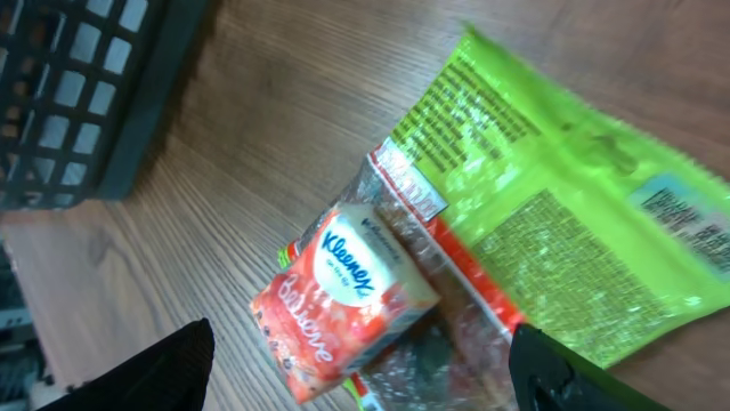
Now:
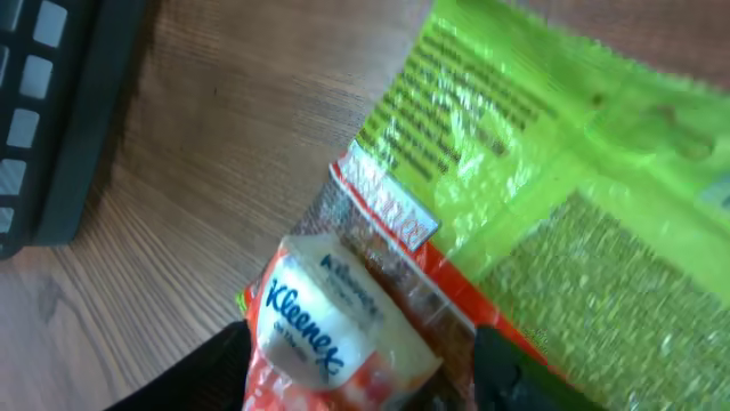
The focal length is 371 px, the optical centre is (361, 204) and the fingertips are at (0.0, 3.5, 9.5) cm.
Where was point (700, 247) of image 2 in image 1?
[622, 233]
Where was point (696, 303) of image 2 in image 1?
[613, 269]
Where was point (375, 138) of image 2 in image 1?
[405, 137]
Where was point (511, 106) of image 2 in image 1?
[507, 124]
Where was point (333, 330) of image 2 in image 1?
[369, 266]
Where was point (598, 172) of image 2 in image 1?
[560, 178]
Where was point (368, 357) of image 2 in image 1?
[391, 285]
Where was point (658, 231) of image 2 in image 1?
[597, 221]
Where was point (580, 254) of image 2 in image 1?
[543, 232]
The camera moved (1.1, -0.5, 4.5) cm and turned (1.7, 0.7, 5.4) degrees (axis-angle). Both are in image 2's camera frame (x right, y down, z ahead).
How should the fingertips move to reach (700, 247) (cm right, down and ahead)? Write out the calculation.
Same point in image 1: (622, 233)
Lens distortion: small
Corrected for the turn = (622, 233) rotated by (-1.7, -0.7, -5.4) degrees = (618, 219)
Shift in x = 618 − 700 = -82 px
Pixels from centre = 618 − 361 = 257 px
Depth = (focal length × move right − pixels from centre × move ahead) ÷ shift = (371 × 1.1 − 257 × 4.5) ÷ (-82) = (408.1 − 1156.5) ÷ (-82) = -748.4 ÷ (-82) = 9.1 cm
Right of the camera = (x − centre x) × depth ÷ focal length = (700 − 361) × 9.1 ÷ 371 = 8.3 cm
Down from the camera = (y − centre y) × depth ÷ focal length = (247 − 204) × 9.1 ÷ 371 = 1.1 cm
From the fingertips = (right, down, depth) − fingertips = (8.3, 1.1, 9.1) − (0.0, 3.5, 9.5) = (8.3, -2.4, -0.4) cm
Would the fingertips close on that exact spot? no
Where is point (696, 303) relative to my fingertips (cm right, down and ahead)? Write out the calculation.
Same point in image 1: (613, 269)
Lens distortion: small
Corrected for the turn = (613, 269) rotated by (-1.7, -0.7, -5.4) degrees = (613, 256)
Shift in x = 613 − 696 = -83 px
Pixels from centre = 613 − 361 = 252 px
Depth = (focal length × move right − pixels from centre × move ahead) ÷ shift = (371 × 1.1 − 252 × 4.5) ÷ (-83) = (408.1 − 1134) ÷ (-83) = -725.9 ÷ (-83) = 8.7 cm
Right of the camera = (x − centre x) × depth ÷ focal length = (696 − 361) × 8.7 ÷ 371 = 7.9 cm
Down from the camera = (y − centre y) × depth ÷ focal length = (303 − 204) × 8.7 ÷ 371 = 2.3 cm
From the fingertips = (right, down, depth) − fingertips = (7.9, 2.3, 8.7) − (0.0, 3.5, 9.5) = (7.9, -1.2, -0.8) cm
Would the fingertips close on that exact spot? no
